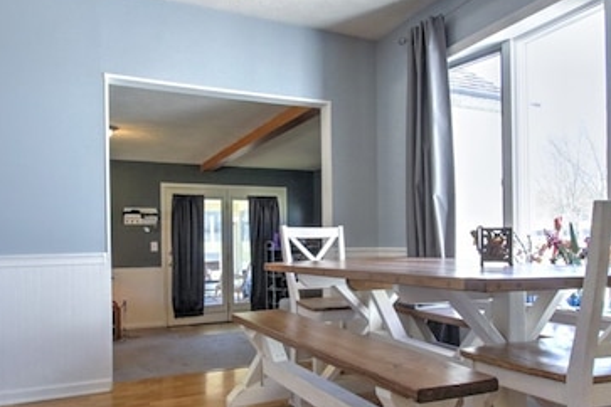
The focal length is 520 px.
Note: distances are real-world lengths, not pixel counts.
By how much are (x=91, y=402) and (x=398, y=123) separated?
273cm

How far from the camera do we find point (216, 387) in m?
3.18

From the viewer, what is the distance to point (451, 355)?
2.10m

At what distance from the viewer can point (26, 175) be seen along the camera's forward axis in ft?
10.2

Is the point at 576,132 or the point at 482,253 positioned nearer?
the point at 482,253

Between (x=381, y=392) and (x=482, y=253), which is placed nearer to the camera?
(x=381, y=392)

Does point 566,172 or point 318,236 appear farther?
point 318,236

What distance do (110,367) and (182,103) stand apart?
2295mm

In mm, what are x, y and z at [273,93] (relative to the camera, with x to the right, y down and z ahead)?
(-218, -782, 3780)

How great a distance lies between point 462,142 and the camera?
349cm

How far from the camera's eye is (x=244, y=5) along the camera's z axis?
3534mm

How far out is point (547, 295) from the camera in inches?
72.8

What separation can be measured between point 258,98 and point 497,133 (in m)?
1.66

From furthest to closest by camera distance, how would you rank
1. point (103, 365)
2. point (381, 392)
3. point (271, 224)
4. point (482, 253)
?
1. point (271, 224)
2. point (103, 365)
3. point (482, 253)
4. point (381, 392)

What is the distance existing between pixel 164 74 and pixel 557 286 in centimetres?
280

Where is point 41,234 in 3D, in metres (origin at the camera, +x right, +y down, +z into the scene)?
(-1.53, 0.19, 3.12)

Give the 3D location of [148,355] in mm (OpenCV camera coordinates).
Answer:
(-1347, 1328, 4544)

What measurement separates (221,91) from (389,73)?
4.26ft

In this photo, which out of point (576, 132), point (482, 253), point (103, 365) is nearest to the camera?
point (482, 253)

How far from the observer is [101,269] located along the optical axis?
3.25m

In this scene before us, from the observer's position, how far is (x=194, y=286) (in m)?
7.37

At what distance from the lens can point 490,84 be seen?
3.26 m

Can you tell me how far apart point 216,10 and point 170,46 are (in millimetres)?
407
